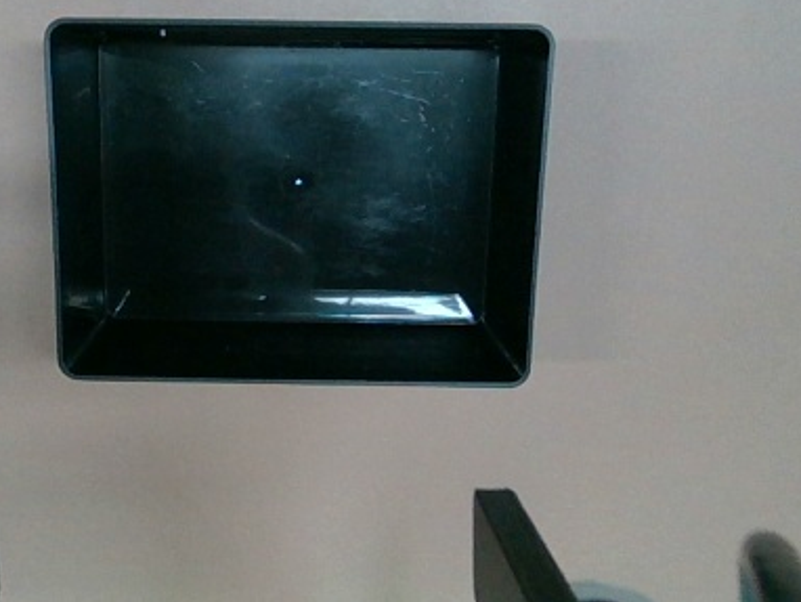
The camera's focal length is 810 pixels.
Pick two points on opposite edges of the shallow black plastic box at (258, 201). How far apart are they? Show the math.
Actual span ~ 32.7 cm
Opposite edges: (55, 198), (539, 206)
Span in the image = sqrt((539 - 55)**2 + (206 - 198)**2) = 484 px
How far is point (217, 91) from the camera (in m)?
0.618
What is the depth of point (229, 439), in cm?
67.3
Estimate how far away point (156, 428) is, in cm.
67.3
